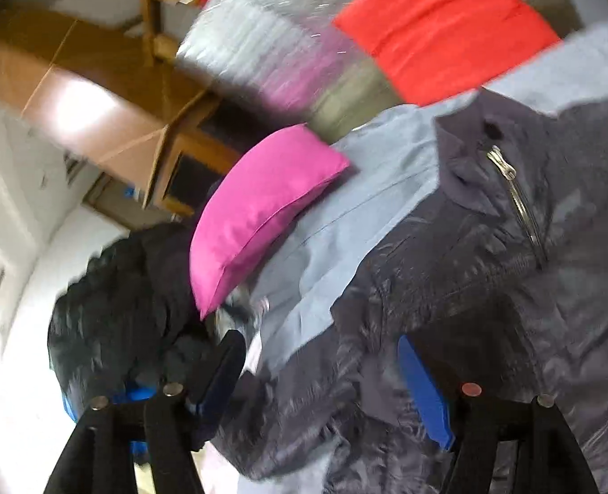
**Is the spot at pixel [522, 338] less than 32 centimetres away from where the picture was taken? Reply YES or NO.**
YES

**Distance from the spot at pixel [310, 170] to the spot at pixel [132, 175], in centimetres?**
Around 81.7 centimetres.

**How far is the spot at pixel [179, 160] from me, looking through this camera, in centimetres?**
Close to 78.0 centimetres.

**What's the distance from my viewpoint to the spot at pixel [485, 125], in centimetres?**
I'd estimate 22.9 centimetres.

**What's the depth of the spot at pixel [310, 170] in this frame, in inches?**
Roughly 16.3 inches from the viewpoint.

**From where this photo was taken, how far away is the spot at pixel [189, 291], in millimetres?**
It's about 599 millimetres away.

